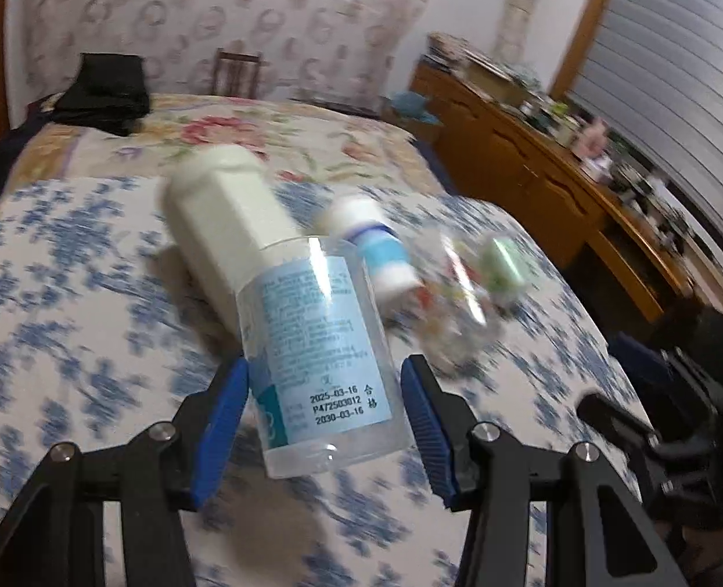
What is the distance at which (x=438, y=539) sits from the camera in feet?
0.595

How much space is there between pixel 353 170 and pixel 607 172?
1098 mm

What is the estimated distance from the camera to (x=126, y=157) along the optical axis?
0.718 m

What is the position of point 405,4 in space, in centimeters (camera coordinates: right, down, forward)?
(30.2, -164.9, 155.0)

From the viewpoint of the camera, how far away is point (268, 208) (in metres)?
0.215

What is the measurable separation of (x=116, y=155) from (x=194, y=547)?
921 mm

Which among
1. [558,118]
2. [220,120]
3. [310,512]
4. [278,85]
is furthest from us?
[278,85]

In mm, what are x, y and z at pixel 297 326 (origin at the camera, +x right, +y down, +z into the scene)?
(-20, 10, 109)

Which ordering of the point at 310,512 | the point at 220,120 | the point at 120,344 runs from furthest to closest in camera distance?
the point at 220,120
the point at 120,344
the point at 310,512

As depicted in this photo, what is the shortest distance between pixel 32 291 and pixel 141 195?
0.484 feet

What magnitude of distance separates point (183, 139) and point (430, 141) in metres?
1.376

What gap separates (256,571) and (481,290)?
0.800ft

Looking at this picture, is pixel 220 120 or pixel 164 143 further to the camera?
pixel 220 120

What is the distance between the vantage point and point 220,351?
8.70 inches

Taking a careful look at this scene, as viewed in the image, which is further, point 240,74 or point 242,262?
point 240,74

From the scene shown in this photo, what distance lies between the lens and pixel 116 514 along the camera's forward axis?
0.128 meters

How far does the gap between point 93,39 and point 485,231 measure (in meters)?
2.019

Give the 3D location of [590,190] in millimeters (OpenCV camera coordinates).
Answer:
(894, -376, 1129)

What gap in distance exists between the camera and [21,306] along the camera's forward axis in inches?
6.73

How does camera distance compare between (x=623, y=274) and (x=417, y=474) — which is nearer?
(x=417, y=474)

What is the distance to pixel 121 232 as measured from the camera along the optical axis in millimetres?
251

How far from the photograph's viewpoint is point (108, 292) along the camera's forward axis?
0.697ft

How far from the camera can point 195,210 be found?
205 mm
